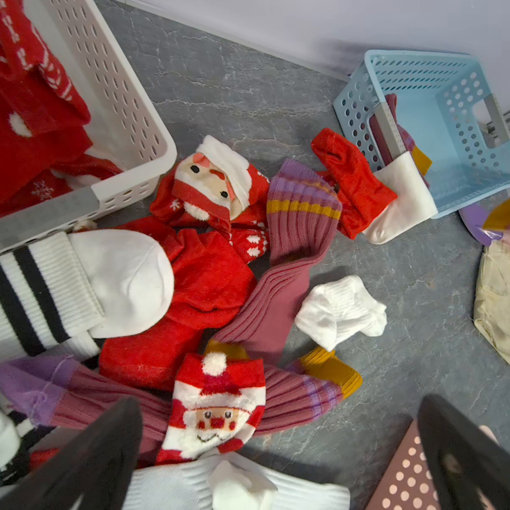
Question: What is the depth gap between the gripper fingertips and the Santa sock at (365, 197), along the approach direction only? [centimetres] Return JSON.
Answer: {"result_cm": 26.2}

Question: Need to align with the white basket at (127, 130): what's my horizontal and vertical correction? [centimetres] Return JSON. Positive means right and down.
Answer: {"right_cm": -13.2, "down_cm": -6.3}

Question: Could you estimate how far the white snowflake at (47, 190) is from the fingertips of the gripper? [centimetres] Return JSON.
Answer: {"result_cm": 23.6}

Question: With 12 cm more along my pointing direction, would I still be short of the white basket at (127, 130)? Return JSON.
Answer: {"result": true}

Question: L/R offset to the Santa sock at (365, 197) from the tips? [centimetres] Return JSON. Use signs: + is right.
Answer: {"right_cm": 10.7}

